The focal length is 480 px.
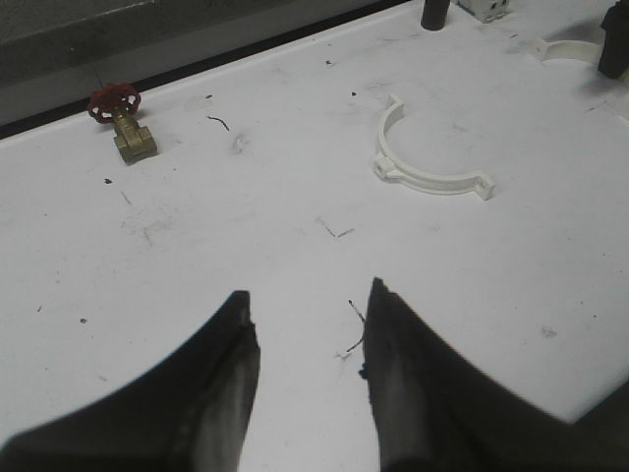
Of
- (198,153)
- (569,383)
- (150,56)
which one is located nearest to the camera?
(569,383)

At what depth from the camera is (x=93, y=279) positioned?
392 mm

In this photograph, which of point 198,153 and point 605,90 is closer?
point 198,153

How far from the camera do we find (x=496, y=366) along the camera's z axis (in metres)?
0.342

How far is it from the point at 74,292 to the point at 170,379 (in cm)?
35.2

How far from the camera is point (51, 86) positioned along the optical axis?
1.616 ft

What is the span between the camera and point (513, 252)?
1.318ft

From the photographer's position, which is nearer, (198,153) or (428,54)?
(198,153)

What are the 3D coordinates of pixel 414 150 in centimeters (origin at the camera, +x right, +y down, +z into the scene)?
(9.8, -6.3, 47.8)

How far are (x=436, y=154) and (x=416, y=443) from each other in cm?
41.7

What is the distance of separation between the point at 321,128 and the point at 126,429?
0.456m

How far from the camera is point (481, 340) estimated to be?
1.162 ft

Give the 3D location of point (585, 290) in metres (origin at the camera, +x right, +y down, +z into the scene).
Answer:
(0.210, 0.059, 0.378)

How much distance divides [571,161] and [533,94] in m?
0.103

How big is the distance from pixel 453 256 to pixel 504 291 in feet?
0.155

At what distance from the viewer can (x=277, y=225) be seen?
1.390 feet

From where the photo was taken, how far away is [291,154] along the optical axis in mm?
478

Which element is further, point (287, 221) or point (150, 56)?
point (150, 56)

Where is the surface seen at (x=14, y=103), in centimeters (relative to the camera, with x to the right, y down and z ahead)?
(-30.1, -11.0, 48.6)

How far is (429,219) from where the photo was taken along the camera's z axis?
0.424 meters

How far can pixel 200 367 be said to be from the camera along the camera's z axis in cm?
8.3

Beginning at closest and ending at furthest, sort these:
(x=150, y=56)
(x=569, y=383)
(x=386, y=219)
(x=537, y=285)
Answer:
(x=569, y=383)
(x=537, y=285)
(x=386, y=219)
(x=150, y=56)

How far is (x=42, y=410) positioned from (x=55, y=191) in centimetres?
20.5
